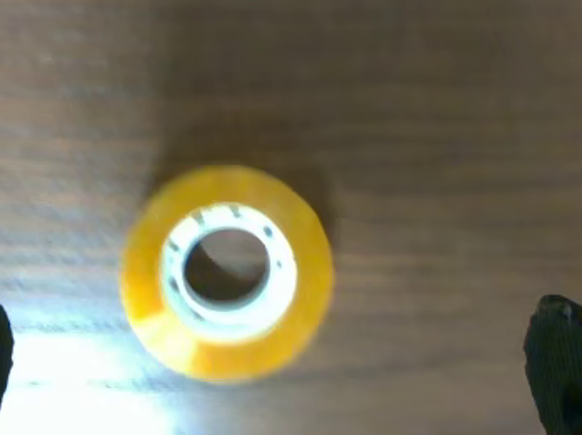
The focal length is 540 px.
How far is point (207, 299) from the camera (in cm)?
15.9
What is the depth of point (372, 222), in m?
0.164
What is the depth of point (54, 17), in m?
0.156
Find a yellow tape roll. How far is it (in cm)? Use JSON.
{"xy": [225, 342], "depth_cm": 14.0}
